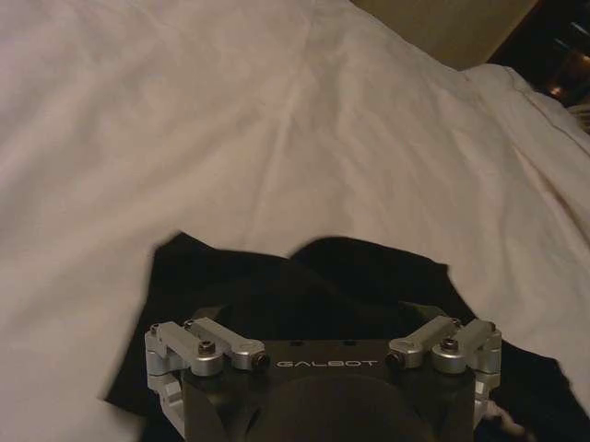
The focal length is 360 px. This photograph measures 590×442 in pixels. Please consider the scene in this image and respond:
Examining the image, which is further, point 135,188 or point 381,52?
point 381,52

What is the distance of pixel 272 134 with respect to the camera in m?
0.433

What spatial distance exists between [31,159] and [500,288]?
51.3cm

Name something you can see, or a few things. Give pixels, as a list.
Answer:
- black shirt (370,275)

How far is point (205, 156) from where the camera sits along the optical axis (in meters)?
0.357

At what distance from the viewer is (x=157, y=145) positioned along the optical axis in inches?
13.30

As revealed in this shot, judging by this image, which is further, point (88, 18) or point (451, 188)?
point (451, 188)

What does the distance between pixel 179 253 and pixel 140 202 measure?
5.7 centimetres

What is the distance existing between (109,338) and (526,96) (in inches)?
52.21

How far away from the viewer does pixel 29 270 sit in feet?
0.698

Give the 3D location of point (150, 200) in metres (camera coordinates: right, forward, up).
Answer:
(-0.119, 0.297, 0.020)

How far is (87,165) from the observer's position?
0.289 meters

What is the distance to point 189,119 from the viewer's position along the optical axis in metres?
0.384

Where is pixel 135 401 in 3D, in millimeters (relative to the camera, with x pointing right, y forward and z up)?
(-86, 193, -95)

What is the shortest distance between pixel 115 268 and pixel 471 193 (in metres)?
0.542

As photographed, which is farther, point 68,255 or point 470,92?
point 470,92

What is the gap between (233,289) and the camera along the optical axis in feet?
0.865

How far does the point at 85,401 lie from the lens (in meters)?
0.180
